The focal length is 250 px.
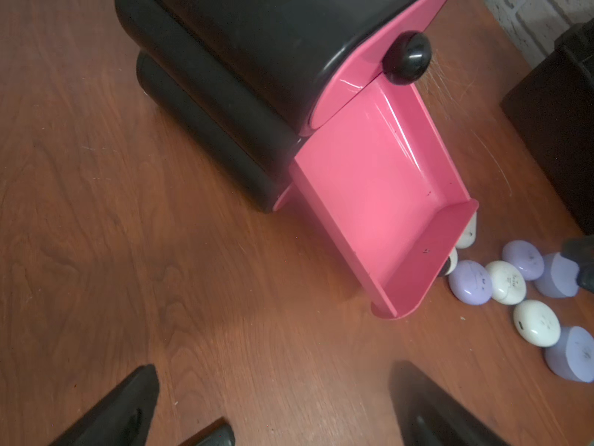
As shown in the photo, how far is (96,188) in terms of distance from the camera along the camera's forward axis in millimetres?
238

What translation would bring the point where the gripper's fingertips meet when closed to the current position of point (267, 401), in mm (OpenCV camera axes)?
(-20, 100, 130)

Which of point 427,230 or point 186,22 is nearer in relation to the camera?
point 186,22

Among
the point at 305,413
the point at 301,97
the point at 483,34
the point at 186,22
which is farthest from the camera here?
the point at 483,34

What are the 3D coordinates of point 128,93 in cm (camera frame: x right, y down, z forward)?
(-20.1, -14.3, 28.3)

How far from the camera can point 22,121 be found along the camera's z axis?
0.784ft

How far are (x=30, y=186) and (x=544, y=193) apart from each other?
67.5 centimetres

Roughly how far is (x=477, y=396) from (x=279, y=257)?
10.02 inches

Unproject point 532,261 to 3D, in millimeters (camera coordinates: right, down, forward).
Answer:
(293, 45, 338)

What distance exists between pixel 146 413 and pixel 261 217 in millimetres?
209

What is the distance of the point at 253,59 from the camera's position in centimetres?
14.0

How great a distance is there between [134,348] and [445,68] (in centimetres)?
60.4

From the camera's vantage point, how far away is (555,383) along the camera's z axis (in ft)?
1.030

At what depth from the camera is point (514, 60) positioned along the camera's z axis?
1.791 ft

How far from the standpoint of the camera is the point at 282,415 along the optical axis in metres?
0.223

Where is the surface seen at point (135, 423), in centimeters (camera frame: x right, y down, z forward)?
(-5.3, 6.1, 7.6)

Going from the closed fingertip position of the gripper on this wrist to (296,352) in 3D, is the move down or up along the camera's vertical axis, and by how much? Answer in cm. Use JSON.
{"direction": "down", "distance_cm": 6.7}

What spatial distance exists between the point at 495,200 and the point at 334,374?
0.337 meters

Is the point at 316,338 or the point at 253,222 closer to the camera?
the point at 316,338

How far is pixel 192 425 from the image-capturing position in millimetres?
200

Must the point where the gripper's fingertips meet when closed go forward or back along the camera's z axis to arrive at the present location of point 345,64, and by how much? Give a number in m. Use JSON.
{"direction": "forward", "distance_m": 0.035}

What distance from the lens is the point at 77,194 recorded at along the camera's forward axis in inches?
9.12

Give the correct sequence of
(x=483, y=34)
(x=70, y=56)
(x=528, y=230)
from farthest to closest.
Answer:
(x=483, y=34) > (x=528, y=230) > (x=70, y=56)

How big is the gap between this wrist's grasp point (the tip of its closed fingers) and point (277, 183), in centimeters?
15.2

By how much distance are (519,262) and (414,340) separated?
0.171 m

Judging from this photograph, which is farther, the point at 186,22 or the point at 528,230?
the point at 528,230

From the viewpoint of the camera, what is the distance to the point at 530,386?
304 millimetres
